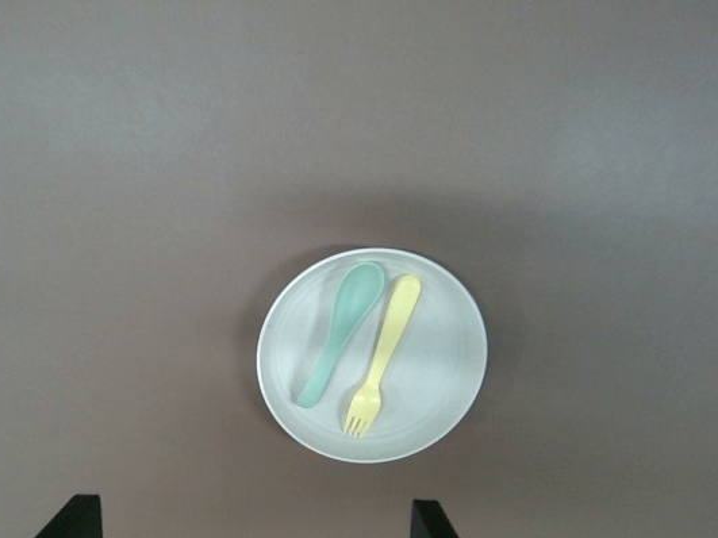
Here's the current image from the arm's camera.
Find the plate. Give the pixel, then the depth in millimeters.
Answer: <442, 360>, 477 millimetres
